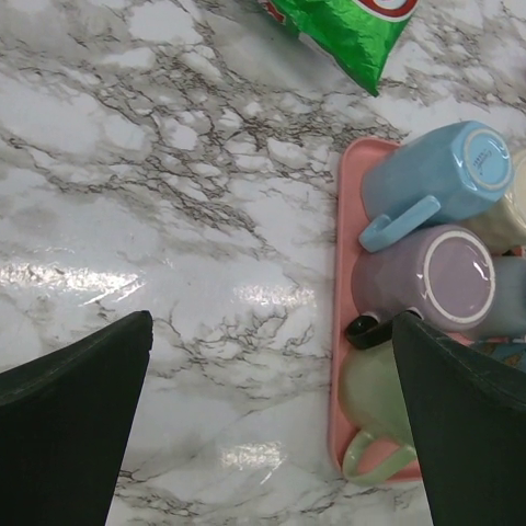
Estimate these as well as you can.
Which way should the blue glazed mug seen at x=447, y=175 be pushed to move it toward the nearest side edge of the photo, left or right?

Right

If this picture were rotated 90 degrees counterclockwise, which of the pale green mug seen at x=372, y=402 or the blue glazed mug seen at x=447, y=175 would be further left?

The blue glazed mug

